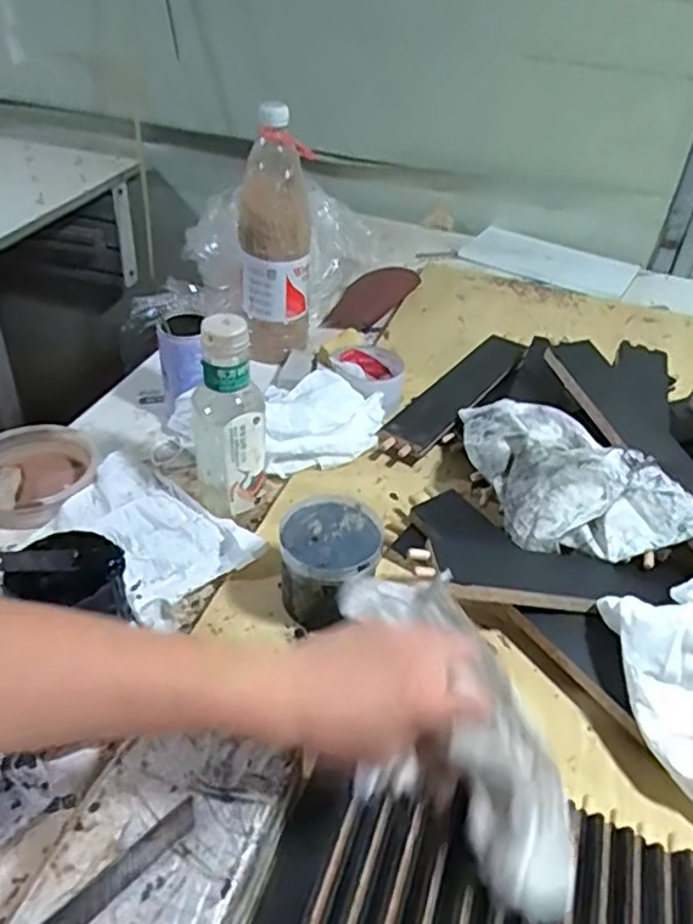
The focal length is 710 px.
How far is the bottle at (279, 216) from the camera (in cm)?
86.0
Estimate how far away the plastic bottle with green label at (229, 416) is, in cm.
64.8
